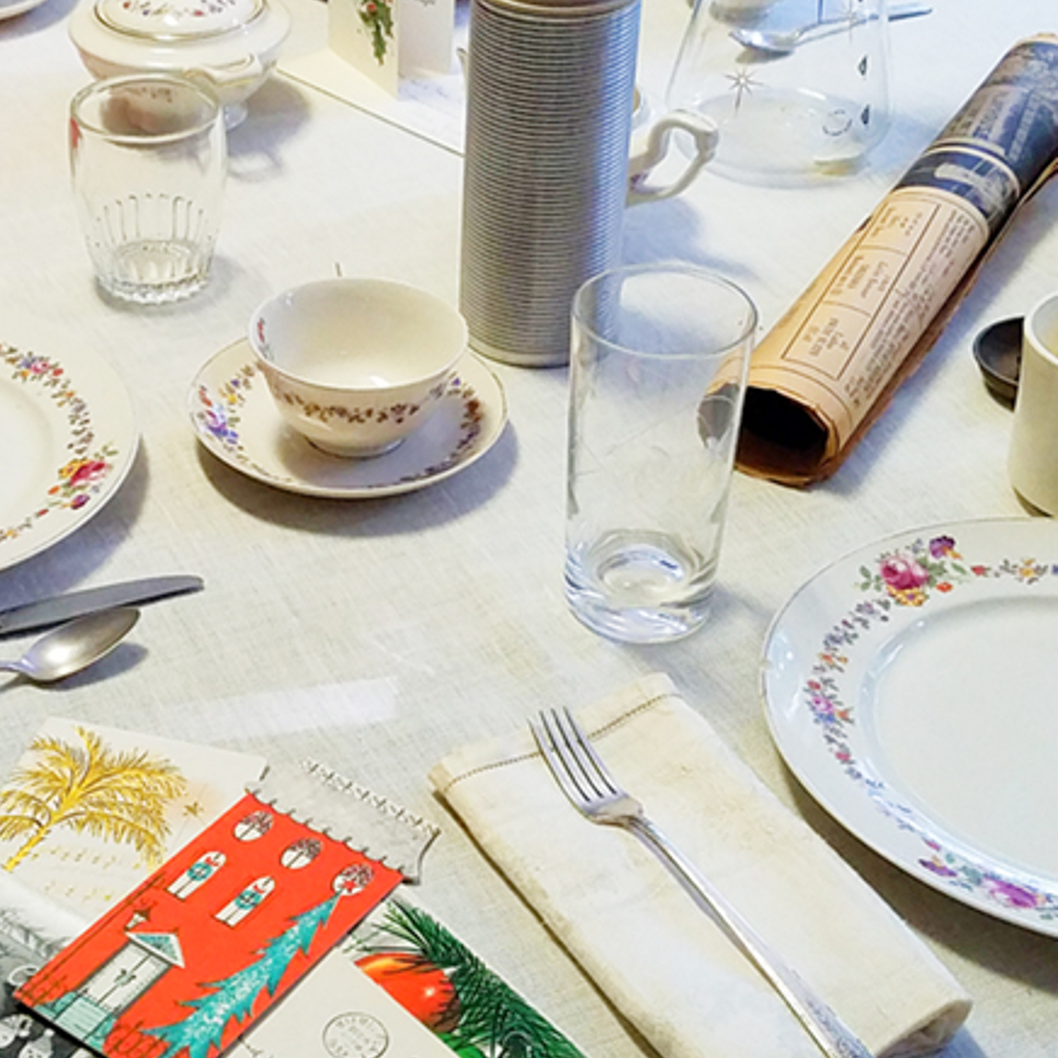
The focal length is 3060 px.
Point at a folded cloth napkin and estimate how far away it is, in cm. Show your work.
Position in the image: (675, 928)
Edges: (467, 748), (913, 1054)
Size in the image = sqrt((913 - 467)^2 + (1054 - 748)^2) = 541 px
Real size ≈ 21.6 cm
Depth = focal length * real size / size in the image = 3060 * 21.6 / 541 = 122.2 cm
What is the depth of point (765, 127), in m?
1.760
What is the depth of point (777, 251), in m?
1.665
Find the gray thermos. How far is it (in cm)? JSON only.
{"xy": [549, 100], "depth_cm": 151.2}
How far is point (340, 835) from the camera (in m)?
1.263
